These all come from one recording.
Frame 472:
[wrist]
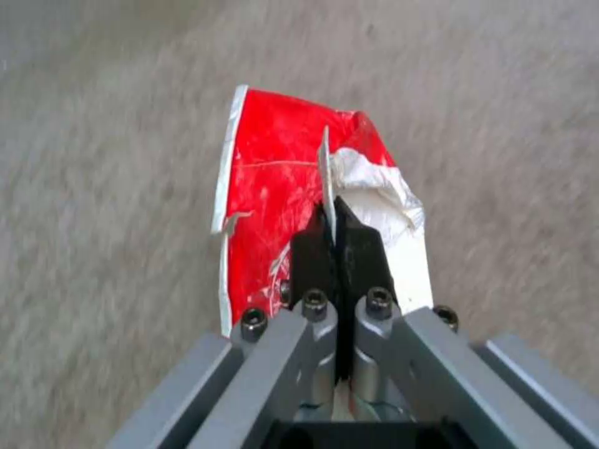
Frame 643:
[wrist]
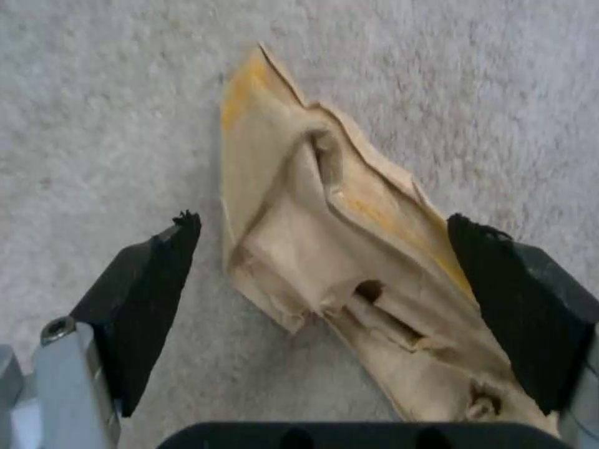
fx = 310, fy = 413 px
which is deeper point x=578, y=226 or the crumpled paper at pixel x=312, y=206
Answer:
Point x=578, y=226.
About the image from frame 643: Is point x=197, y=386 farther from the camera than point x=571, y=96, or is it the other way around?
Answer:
Point x=571, y=96.
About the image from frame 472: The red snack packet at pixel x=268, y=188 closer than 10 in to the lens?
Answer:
Yes.
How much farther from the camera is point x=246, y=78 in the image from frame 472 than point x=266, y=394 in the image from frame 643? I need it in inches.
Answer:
2.7 in.
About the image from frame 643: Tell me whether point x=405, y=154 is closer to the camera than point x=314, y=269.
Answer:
No.
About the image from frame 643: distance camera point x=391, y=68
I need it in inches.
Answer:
6.7 in.
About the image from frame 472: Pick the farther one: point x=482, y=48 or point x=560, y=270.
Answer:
Point x=482, y=48.
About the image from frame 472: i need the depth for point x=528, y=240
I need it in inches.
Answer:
6.5 in.
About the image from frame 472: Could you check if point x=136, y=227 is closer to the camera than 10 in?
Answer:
Yes.
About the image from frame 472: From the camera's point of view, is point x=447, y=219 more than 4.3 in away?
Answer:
Yes.
